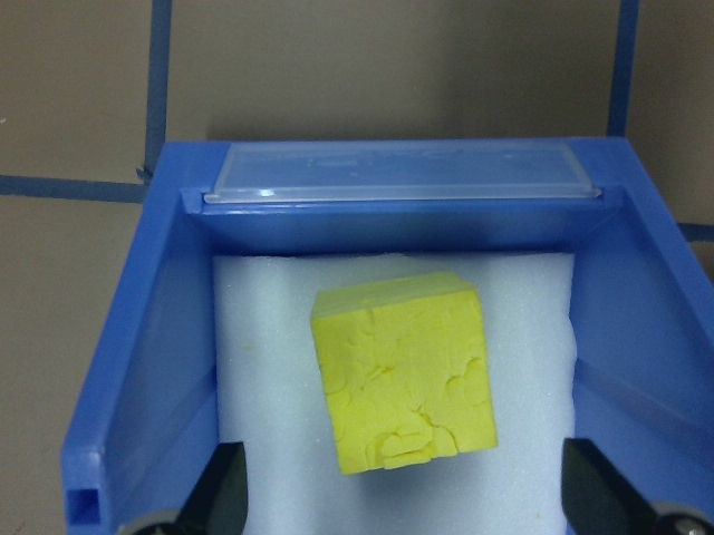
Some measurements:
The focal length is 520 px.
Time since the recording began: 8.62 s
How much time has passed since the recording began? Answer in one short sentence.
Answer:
8.62 seconds have passed since the recording began.
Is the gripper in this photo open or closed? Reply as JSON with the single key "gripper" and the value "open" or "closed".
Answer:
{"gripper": "open"}
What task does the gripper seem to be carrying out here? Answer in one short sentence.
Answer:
It seems to be picking up a yellow block from a blue bin or placing it there.
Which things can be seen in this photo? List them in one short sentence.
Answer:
There is a yellow block on a white liner in a blue bin, a tan surface with dark blue lines, and two dark gripper fingertips.
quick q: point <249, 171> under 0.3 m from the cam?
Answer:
yep
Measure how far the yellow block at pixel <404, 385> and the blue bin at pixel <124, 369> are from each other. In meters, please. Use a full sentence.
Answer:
The blue bin at pixel <124, 369> lies at a distance from the yellow block at pixel <404, 385> of about 0.09 m.
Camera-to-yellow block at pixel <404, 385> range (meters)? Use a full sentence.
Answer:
Measured from the camera, the yellow block at pixel <404, 385> is 0.18 m away.
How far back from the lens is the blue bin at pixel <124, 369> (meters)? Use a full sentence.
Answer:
Measured from the camera, the blue bin at pixel <124, 369> is 0.15 m away.
